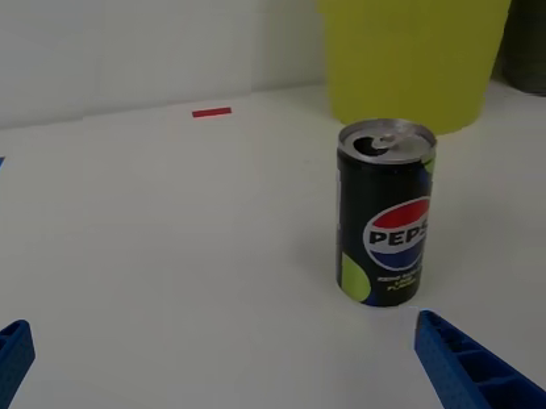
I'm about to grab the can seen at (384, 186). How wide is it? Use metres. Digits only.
0.047
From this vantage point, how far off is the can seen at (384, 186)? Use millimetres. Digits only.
268
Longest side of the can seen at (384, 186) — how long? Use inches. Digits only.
4.4
